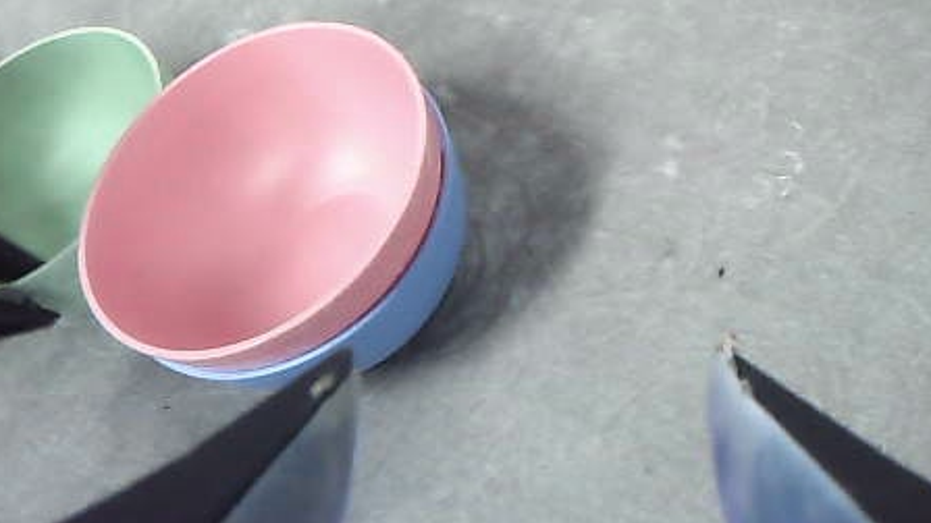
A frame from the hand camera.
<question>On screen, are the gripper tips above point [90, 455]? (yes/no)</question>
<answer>yes</answer>
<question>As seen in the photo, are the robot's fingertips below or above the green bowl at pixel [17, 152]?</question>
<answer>below</answer>
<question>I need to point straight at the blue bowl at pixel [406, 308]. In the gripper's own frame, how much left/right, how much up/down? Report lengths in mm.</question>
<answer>47 mm to the left and 89 mm down</answer>
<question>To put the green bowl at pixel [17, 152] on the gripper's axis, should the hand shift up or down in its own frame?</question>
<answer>down</answer>
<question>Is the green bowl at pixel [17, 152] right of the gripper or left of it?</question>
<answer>left</answer>
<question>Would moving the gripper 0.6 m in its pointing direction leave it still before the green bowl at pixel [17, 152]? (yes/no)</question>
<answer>no</answer>
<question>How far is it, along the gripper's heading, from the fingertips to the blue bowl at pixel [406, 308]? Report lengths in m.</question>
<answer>0.19 m</answer>
